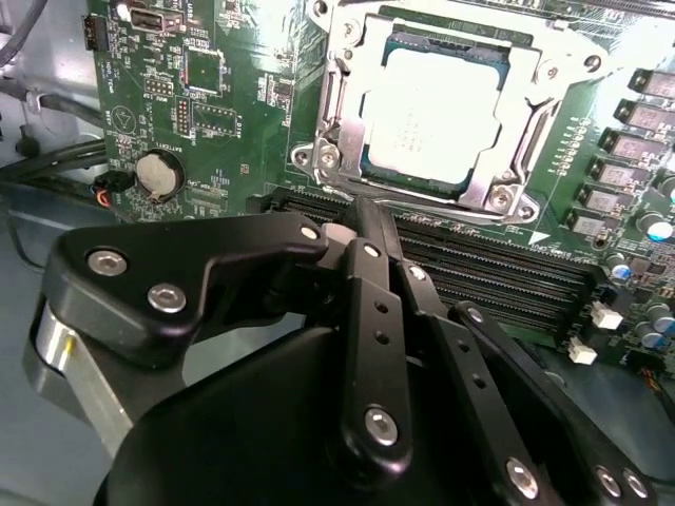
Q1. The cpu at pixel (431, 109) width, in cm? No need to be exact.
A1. 5

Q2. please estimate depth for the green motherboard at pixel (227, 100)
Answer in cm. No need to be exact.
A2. 17

